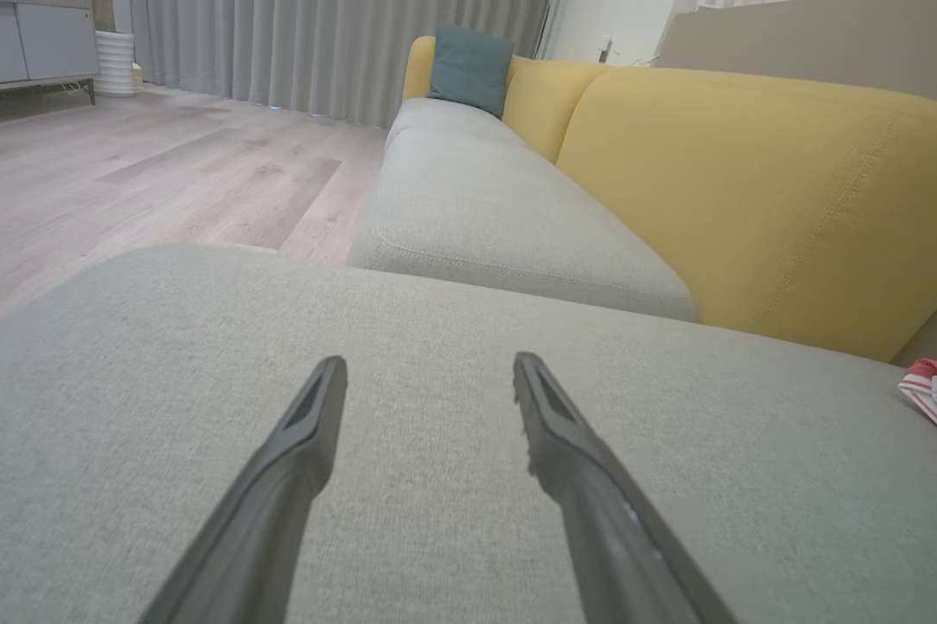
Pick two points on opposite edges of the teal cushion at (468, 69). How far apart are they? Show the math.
Real size ~ 43.4 cm
Edge pixels: (433, 64), (506, 76)
Size in the image = sqrt((506 - 433)**2 + (76 - 64)**2) = 74 px
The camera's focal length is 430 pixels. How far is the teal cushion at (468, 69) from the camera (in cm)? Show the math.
Distance = focal length * real size / size in the image = 430 * 43.4 / 74 = 252.2 cm
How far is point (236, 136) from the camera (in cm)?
233.4
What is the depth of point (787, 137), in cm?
61.5
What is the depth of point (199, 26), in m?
3.046
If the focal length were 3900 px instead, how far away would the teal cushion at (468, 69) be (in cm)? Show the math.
Distance = focal length * real size / size in the image = 3900 * 43.4 / 74 = 2287.3 cm
